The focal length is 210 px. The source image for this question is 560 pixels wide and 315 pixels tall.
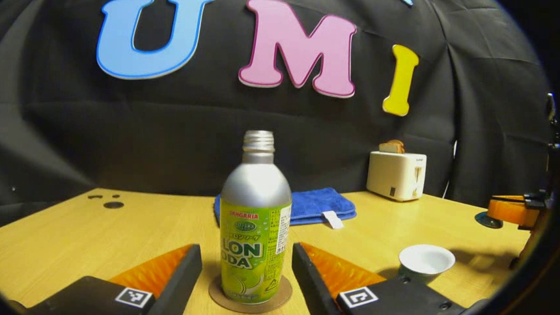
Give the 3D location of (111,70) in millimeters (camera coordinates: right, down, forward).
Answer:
(-368, -224, 312)

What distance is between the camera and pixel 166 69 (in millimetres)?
352

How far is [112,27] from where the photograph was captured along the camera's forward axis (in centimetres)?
28.0

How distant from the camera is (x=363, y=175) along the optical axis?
56.6 cm

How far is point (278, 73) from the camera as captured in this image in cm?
43.6

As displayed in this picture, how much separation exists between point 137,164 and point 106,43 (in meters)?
0.355

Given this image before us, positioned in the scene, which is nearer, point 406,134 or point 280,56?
point 280,56

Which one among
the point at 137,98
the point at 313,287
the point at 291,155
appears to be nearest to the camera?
the point at 313,287

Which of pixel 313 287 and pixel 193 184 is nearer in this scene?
pixel 313 287

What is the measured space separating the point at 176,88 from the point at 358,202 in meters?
0.513

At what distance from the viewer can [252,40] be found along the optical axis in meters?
0.403

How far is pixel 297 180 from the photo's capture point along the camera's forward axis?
1.693 feet

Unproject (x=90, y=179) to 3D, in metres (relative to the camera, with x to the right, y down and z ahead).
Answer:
(-0.470, 0.071, 0.361)

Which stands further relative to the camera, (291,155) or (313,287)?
(291,155)

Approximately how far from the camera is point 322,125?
50.9cm

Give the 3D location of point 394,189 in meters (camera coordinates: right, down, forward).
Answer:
(0.297, 0.092, 0.472)

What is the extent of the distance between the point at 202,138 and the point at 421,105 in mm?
685

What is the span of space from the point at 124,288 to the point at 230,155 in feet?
1.333

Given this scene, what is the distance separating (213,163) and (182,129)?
0.111 m

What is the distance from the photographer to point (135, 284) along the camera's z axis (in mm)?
67

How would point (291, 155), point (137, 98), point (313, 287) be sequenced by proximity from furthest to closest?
point (291, 155) > point (137, 98) > point (313, 287)

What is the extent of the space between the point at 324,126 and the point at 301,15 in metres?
0.345

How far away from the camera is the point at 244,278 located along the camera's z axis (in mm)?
144
